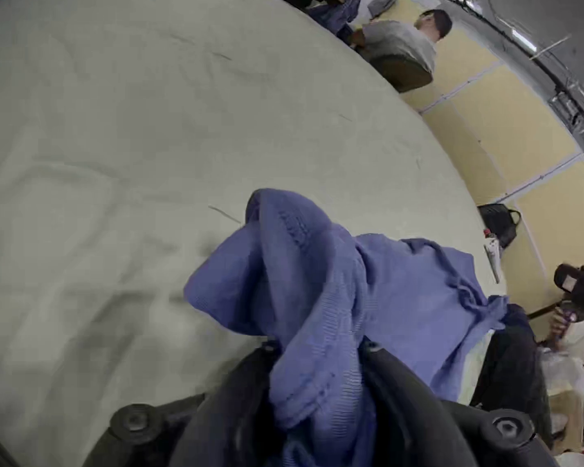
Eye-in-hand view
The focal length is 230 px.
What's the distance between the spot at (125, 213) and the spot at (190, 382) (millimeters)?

~90 millimeters

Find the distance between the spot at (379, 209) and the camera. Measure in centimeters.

26.2 centimeters from the camera.

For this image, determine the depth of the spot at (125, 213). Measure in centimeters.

The depth is 10.6 centimeters.

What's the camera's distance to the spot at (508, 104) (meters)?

About 1.008 meters from the camera.

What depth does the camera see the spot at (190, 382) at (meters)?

Close to 0.092 meters.

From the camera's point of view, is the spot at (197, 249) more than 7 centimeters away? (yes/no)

Yes.

